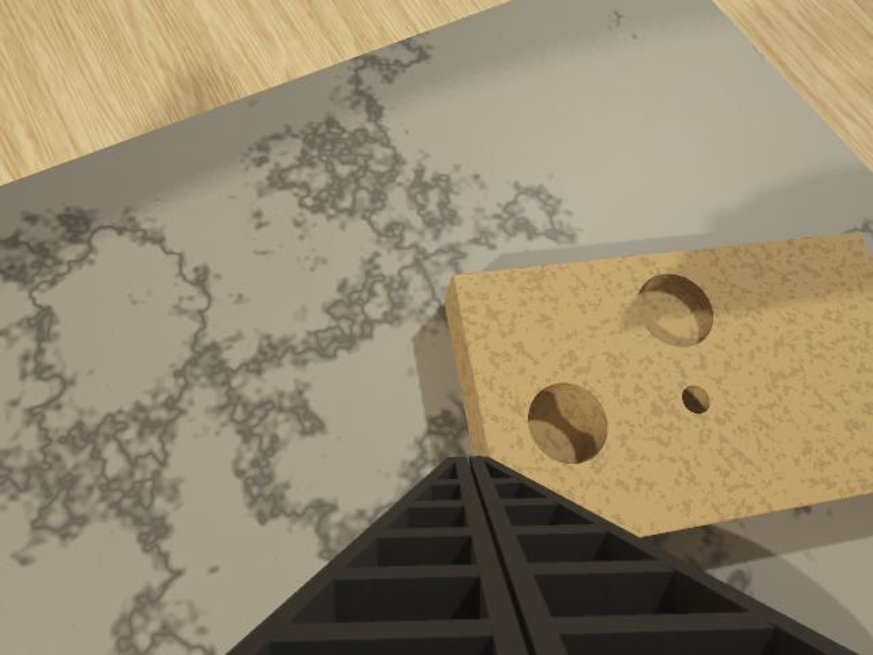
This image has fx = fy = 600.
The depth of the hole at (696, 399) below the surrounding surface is 13 millimeters.
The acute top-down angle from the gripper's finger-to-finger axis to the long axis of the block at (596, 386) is 9 deg.
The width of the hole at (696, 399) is 13 millimeters.
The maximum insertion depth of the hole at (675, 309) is 8 millimeters.
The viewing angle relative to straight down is 22 deg.
